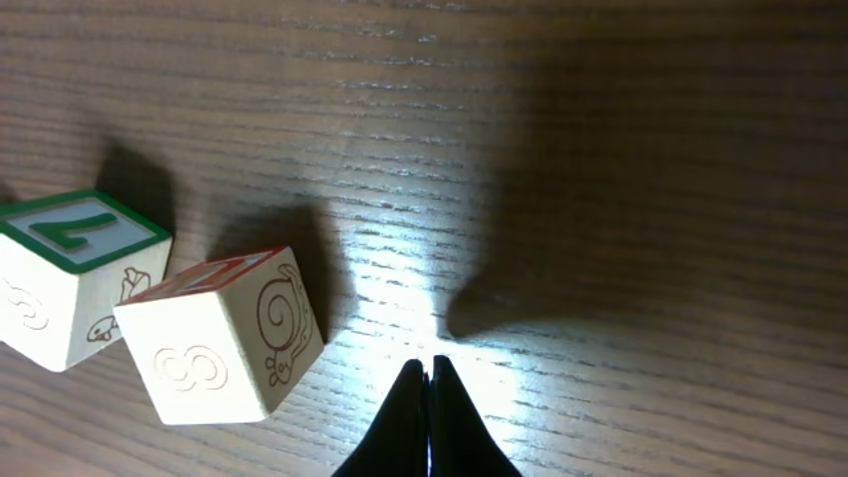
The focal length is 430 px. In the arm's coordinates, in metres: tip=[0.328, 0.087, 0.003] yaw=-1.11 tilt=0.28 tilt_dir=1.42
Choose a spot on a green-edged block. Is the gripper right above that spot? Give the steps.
Green-edged block: pixel (74, 227)
Where the gripper would land: (434, 358)
Offset right in the picture ≈ -0.088 m
Offset up in the picture ≈ 0.032 m
Picture right, in the arm's axes = (cos(yaw), sin(yaw)) = (cos(-1.11), sin(-1.11)) = (0.445, -0.896)
Picture up, in the arm's axes = (-sin(yaw), cos(yaw)) = (0.896, 0.445)
Move = offset right × picture right + offset up × picture up = -0.088 × (0.445, -0.896) + 0.032 × (0.896, 0.445) = (-0.010, 0.093) m
New position = tip + move = (0.328, 0.087) + (-0.010, 0.093) = (0.318, 0.180) m
Distance to move = √((-0.010)² + 0.093²) = 0.094 m
Lined up (within 0.02 m)? 0.094 ≥ 0.02, so no
